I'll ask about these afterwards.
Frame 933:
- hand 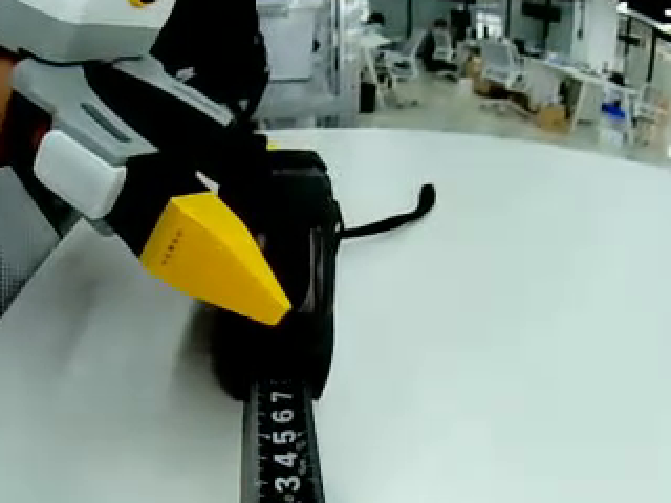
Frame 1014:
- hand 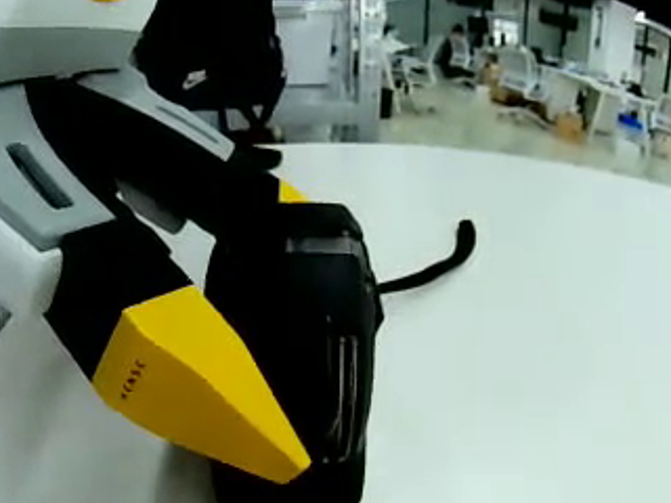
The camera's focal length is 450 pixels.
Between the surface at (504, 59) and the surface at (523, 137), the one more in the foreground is the surface at (523, 137).
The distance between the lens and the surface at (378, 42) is 852 mm.
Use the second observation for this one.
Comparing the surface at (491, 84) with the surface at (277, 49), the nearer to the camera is the surface at (277, 49).
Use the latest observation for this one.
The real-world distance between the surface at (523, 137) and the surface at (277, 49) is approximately 3107 mm.
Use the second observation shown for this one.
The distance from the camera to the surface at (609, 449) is 151 mm.
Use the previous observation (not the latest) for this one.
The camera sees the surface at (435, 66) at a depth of 4727 mm.
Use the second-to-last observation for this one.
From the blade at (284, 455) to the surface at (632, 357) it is 199 mm.
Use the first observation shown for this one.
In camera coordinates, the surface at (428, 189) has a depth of 356 mm.
